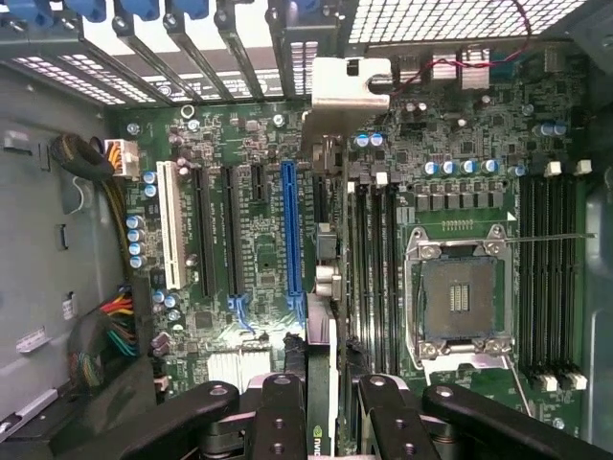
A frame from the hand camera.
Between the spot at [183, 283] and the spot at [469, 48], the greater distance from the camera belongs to the spot at [183, 283].
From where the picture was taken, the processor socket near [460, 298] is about 26.6 centimeters away.
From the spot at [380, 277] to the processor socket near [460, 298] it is 5.9 centimeters.
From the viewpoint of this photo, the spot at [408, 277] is 26.5 centimeters away.
